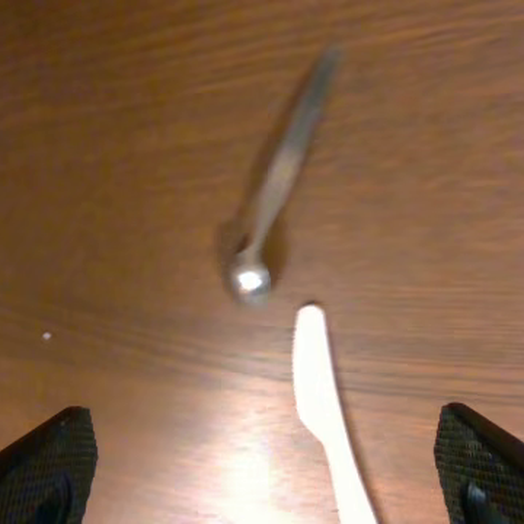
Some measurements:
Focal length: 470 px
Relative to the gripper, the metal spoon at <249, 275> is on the left.
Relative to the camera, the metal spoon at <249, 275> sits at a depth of 25.5cm.
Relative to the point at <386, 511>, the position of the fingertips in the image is higher.
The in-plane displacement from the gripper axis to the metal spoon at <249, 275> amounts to 1.0cm to the left and 4.6cm down.
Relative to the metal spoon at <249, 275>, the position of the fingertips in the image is lower.
